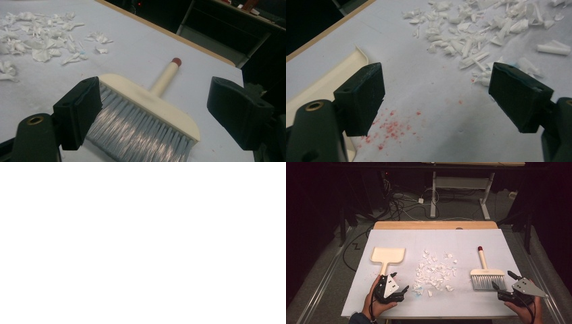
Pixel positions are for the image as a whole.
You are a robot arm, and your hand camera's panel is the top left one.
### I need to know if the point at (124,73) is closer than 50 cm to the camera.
yes

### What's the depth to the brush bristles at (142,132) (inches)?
around 7.0 in

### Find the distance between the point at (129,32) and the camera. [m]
around 0.403 m

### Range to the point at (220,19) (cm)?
around 140.3 cm

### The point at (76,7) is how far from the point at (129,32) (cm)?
around 17.7 cm

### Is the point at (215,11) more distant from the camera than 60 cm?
yes

